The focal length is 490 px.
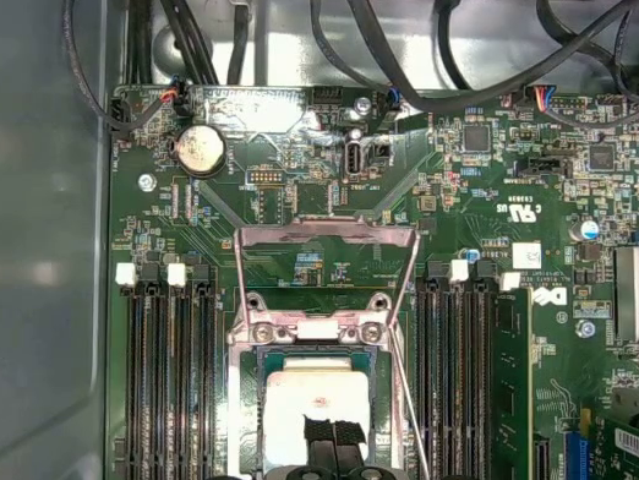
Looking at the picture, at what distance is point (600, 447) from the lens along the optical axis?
0.645 ft

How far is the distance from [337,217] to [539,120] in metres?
0.104

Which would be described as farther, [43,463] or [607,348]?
[607,348]

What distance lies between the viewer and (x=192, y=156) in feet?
0.682

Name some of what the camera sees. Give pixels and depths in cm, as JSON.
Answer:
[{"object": "mobo socket", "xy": [313, 332], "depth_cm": 20.6}, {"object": "cpu", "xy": [309, 401], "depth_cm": 19.6}, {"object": "round coin battery", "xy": [201, 148], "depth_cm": 20.8}]

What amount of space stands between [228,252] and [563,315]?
15.3 centimetres

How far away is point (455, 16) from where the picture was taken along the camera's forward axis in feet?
0.793

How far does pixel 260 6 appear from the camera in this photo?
0.774ft

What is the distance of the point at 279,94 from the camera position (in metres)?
0.219

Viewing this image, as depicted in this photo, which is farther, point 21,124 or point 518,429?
point 518,429

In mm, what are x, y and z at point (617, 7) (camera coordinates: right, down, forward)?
(126, -98, 210)

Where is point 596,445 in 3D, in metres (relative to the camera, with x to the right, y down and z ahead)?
(0.115, 0.085, 0.199)

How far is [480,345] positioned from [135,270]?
15.1 centimetres

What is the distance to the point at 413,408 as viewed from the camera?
0.211 m

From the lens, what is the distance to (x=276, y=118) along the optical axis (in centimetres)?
21.8

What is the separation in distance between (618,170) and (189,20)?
21.1 cm

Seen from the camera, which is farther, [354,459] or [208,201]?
[208,201]

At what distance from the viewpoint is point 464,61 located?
0.241 meters
